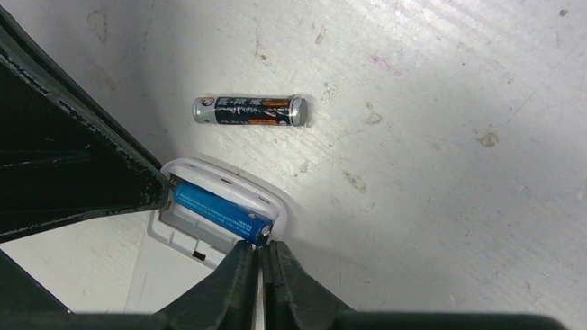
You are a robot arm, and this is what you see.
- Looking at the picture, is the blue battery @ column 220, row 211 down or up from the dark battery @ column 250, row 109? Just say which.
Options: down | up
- down
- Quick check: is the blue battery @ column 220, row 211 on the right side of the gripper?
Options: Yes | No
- No
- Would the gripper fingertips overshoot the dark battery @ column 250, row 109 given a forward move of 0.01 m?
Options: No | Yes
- No
